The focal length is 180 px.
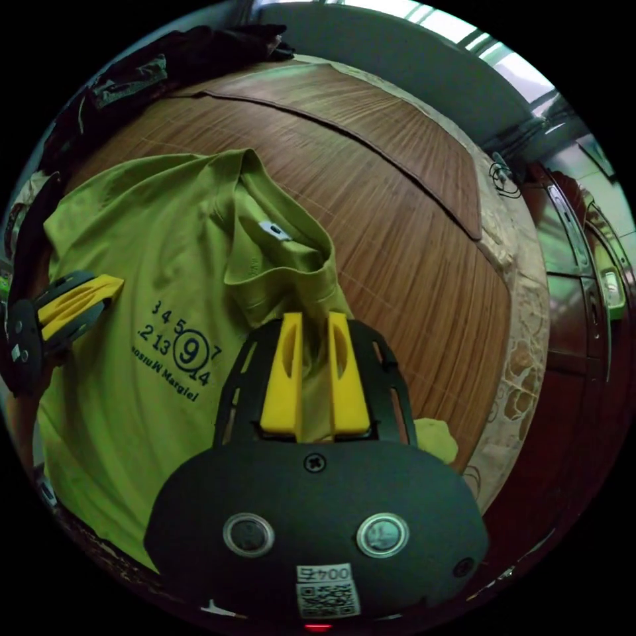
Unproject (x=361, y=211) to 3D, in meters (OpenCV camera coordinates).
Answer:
(0.056, -0.147, 0.211)

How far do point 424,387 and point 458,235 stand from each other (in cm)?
28.0

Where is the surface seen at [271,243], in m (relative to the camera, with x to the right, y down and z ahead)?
(-0.043, -0.074, 0.158)

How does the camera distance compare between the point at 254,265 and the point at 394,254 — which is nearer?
the point at 254,265

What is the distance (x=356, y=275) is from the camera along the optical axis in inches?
7.94

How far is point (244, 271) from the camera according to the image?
0.156m

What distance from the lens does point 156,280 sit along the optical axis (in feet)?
0.461

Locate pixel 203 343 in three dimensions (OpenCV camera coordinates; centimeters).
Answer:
(-10.6, 1.7, 15.1)

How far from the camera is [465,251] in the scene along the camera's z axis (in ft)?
0.866

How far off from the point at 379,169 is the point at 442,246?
16.0 cm

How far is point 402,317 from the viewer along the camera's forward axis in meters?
0.214

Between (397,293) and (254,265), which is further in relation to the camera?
(397,293)

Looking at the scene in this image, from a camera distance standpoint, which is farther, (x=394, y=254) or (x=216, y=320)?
(x=394, y=254)

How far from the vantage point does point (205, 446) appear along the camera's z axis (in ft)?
0.466

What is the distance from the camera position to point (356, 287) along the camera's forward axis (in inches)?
7.90

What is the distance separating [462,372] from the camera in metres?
0.237

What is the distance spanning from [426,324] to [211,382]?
0.858 feet

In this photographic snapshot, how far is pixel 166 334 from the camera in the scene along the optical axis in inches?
5.58

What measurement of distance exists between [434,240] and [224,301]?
0.997 feet

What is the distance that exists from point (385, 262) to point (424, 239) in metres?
0.093

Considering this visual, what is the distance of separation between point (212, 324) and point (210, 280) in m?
0.042
